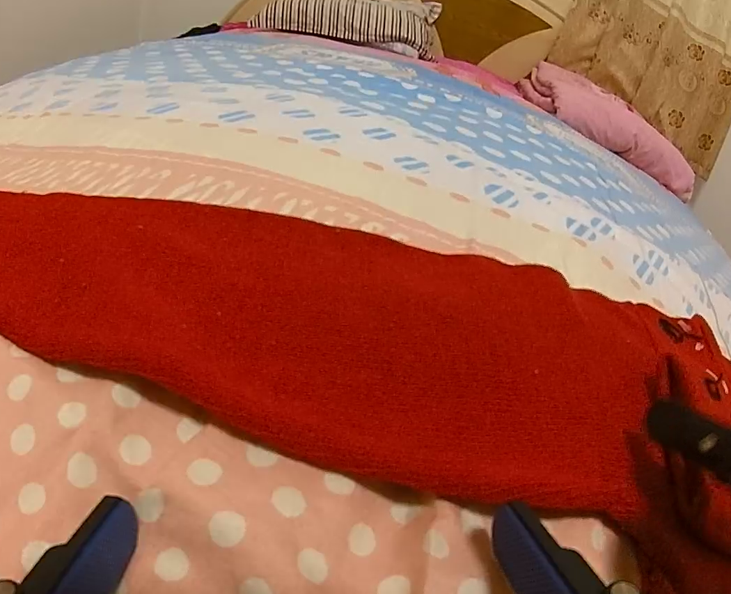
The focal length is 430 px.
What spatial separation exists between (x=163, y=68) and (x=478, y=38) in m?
1.29

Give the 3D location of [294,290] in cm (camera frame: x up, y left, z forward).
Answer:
(0.3, 2.7, 16.5)

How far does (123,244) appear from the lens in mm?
163

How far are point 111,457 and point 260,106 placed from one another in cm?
34.8

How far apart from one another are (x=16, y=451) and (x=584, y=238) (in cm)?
37.1

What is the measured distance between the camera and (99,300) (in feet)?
0.43

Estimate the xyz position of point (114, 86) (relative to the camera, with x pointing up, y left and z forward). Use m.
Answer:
(0.263, 0.274, 0.392)

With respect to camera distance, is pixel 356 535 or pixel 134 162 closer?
pixel 356 535

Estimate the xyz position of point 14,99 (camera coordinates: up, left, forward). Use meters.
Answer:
(0.278, 0.410, 0.354)

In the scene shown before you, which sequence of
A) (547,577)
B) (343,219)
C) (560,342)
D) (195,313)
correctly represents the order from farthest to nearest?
(343,219) → (560,342) → (195,313) → (547,577)

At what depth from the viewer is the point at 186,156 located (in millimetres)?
252

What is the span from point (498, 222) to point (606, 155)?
0.84 metres

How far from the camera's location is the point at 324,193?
24.4cm

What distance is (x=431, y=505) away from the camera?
0.11 metres

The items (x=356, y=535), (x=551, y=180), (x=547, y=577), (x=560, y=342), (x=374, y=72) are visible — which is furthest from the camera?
(x=374, y=72)

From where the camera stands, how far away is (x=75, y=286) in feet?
0.44

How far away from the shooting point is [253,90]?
1.347ft

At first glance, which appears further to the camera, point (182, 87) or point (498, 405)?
point (182, 87)

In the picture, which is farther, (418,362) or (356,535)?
(418,362)

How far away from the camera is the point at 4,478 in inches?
3.07

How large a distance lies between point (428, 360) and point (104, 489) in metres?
0.12

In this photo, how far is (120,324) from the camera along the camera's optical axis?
12.6 cm
